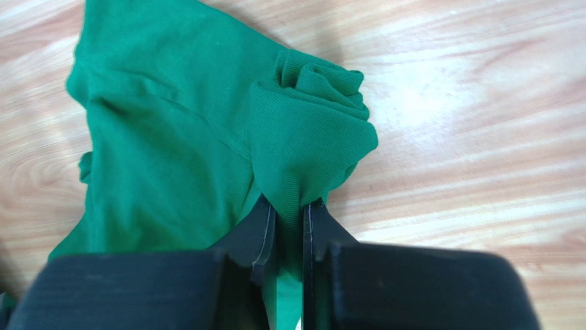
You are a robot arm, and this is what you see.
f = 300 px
Is the t-shirt near (165, 137) within a radius of 5 cm around the gripper fingertips? Yes or no?
no
